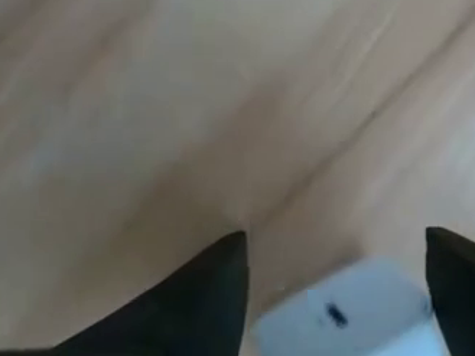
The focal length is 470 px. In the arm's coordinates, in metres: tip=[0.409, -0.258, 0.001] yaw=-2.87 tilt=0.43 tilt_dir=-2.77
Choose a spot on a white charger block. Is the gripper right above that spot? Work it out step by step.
White charger block: pixel (357, 345)
Where the gripper would land: (331, 241)
Error right in the picture: about -0.006 m (measured in the arm's xy plane; from this camera angle, the point appears right of the landing spot)
Error up in the picture: about -0.011 m
Picture right, in the arm's axes = (cos(yaw), sin(yaw)) = (cos(-2.87), sin(-2.87)) = (-0.963, -0.268)
Picture up, in the arm's axes = (-sin(yaw), cos(yaw)) = (0.268, -0.963)
Move = error right * picture right + error up * picture up = -0.006 * (-0.963, -0.268) + (-0.011) * (0.268, -0.963) = (0.003, 0.012) m
New position = tip + move = (0.409, -0.258) + (0.003, 0.012) = (0.412, -0.246) m
Length of the move = sqrt(0.003^2 + 0.012^2) = 0.012 m
Lined up (within 0.02 m)? 0.012 < 0.02, so yes
